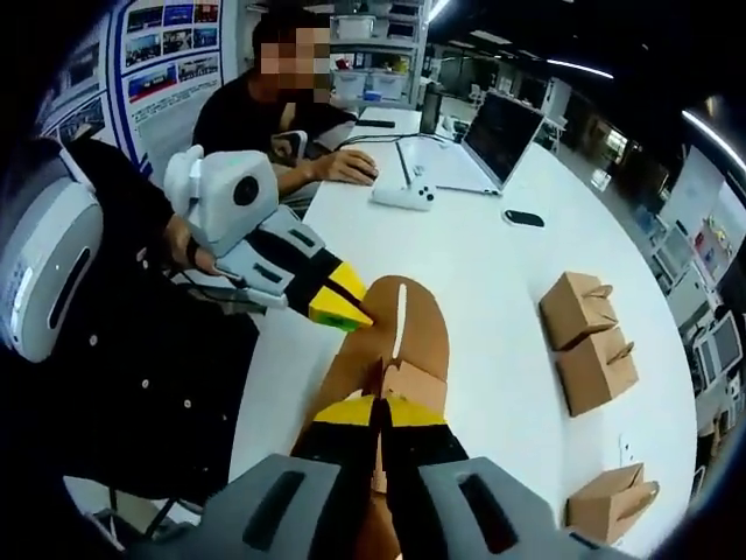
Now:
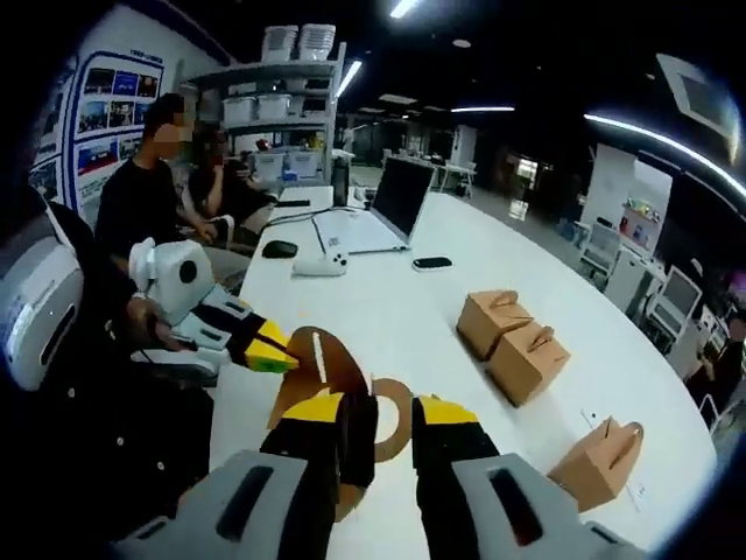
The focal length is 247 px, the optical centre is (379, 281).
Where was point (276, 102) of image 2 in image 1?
[359, 22]
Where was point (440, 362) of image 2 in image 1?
[516, 341]
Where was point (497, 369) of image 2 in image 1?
[568, 366]
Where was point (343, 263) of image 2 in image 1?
[429, 197]
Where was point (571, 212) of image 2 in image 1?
[652, 203]
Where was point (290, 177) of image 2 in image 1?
[373, 98]
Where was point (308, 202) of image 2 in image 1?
[392, 124]
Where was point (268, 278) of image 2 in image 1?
[342, 201]
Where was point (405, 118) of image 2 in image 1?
[497, 58]
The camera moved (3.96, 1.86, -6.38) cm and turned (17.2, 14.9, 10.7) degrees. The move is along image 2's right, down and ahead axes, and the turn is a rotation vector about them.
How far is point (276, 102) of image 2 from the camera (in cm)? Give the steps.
In image 1: (359, 22)
Lens distortion: too large to triangulate
Depth ≈ 158.5 cm
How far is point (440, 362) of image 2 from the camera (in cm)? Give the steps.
In image 1: (516, 341)
Lens distortion: too large to triangulate
Depth ≈ 38.6 cm
